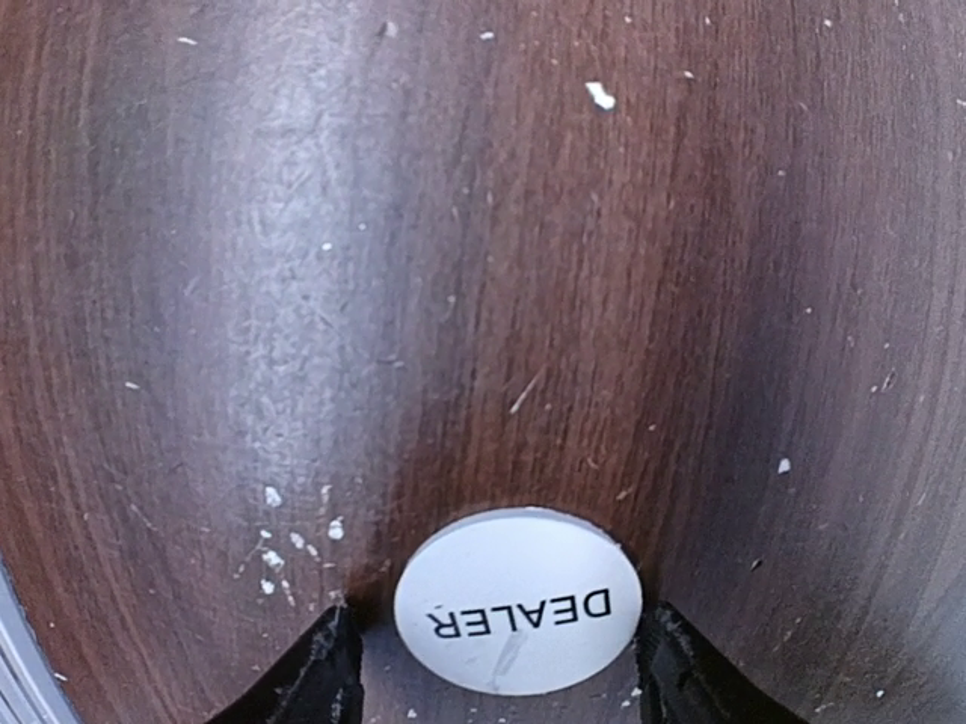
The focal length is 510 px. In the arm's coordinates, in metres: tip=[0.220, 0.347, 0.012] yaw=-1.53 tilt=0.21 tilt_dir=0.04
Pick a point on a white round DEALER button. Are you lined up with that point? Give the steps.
White round DEALER button: at (518, 602)
Spot straight below the gripper: (498, 631)
Offset right in the picture ~ 0.004 m
Offset up in the picture ~ 0.008 m
Picture right, in the arm's axes = (cos(yaw), sin(yaw)) = (cos(-1.53), sin(-1.53)) = (0.041, -0.999)
Picture up, in the arm's axes = (-sin(yaw), cos(yaw)) = (0.999, 0.041)
Move = offset right * picture right + offset up * picture up = 0.004 * (0.041, -0.999) + 0.008 * (0.999, 0.041) = (0.008, -0.004) m
New position = tip + move = (0.220, 0.347) + (0.008, -0.004) = (0.228, 0.343) m
Distance to move = sqrt(0.008**2 + (-0.004)**2) = 0.009 m
Lined up (within 0.02 m)? 0.009 < 0.02, so yes
